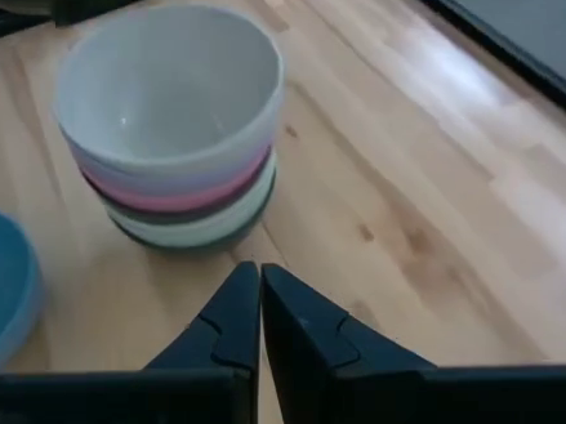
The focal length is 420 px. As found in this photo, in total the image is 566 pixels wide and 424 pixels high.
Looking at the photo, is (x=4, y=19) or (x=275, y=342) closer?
(x=275, y=342)

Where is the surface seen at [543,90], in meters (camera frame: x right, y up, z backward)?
(0.294, 0.138, -0.517)

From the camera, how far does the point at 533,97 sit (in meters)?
0.514

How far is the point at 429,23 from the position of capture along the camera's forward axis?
1.919ft

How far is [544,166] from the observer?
46.1 cm

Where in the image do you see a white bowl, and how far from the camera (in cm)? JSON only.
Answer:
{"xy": [168, 86], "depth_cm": 32.1}

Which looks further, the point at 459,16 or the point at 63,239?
the point at 459,16

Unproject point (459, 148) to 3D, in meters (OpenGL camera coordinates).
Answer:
(0.185, 0.067, -0.472)

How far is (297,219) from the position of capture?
1.376 ft

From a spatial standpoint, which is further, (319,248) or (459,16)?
(459,16)

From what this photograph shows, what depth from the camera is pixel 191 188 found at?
9.93 inches

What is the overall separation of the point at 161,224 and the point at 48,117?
31.5 centimetres

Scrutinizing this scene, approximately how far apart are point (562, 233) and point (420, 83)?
223mm

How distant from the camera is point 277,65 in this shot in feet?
0.894

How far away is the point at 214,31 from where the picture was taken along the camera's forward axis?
30.5cm

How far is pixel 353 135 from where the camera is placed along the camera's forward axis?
478 millimetres

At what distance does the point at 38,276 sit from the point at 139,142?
14.0 cm

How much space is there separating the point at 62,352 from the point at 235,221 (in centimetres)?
19.5
